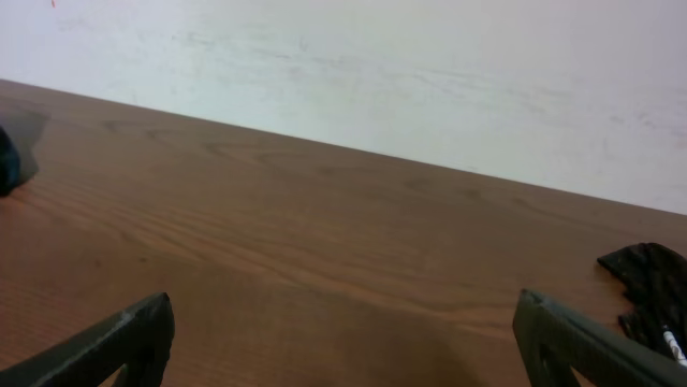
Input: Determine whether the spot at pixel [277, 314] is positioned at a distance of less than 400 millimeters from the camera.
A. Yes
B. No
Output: A.
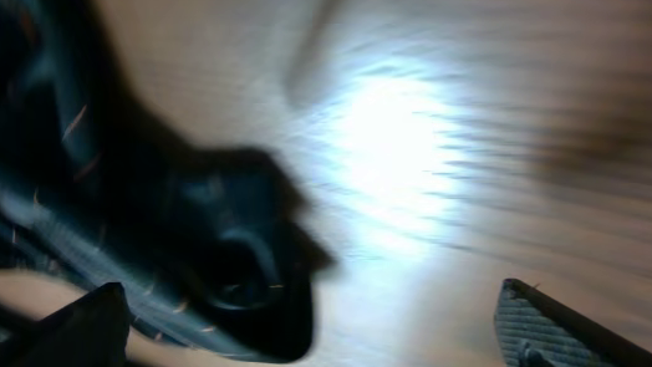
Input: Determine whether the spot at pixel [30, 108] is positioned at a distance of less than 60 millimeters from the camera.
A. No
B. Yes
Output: A.
